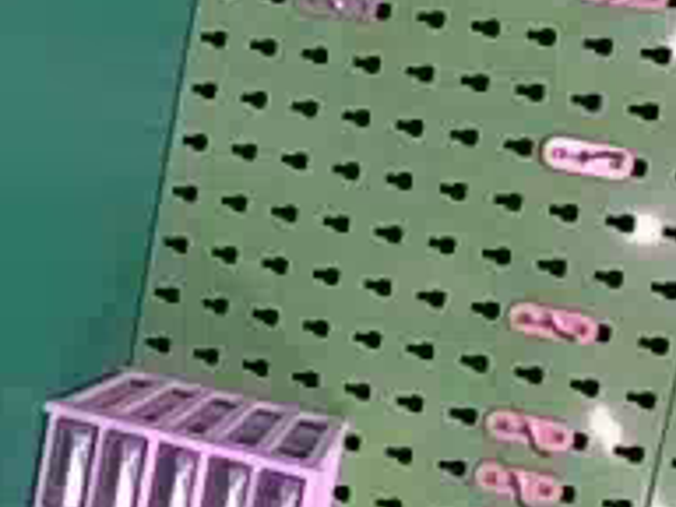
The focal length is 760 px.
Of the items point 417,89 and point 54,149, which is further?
point 417,89

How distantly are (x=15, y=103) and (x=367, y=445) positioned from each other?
42.9 cm

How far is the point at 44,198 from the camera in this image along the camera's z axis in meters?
0.53

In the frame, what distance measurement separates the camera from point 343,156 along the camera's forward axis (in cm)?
70.0

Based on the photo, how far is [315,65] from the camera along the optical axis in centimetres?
69.8

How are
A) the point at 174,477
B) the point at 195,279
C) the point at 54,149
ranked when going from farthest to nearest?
1. the point at 195,279
2. the point at 174,477
3. the point at 54,149

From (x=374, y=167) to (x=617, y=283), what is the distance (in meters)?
0.25

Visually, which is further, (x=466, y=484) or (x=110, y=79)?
(x=466, y=484)

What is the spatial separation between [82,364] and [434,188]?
0.34 meters

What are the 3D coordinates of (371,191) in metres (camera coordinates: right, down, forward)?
(0.031, -0.057, 0.699)

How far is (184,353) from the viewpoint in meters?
0.73

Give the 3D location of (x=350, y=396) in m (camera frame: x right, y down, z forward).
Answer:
(0.012, 0.132, 0.711)

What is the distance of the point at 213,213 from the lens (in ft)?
2.37

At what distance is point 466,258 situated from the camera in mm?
688

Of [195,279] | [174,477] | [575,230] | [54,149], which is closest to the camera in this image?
[54,149]

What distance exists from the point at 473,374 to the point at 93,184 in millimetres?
368

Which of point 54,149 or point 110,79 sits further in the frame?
point 110,79

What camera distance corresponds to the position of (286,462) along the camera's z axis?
57.3 cm

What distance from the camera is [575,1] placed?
0.66 m

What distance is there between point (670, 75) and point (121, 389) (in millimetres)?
552

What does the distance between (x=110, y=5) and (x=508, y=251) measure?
405 millimetres

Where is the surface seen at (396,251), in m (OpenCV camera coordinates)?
(0.054, -0.002, 0.698)

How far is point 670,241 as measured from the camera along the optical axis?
2.159ft
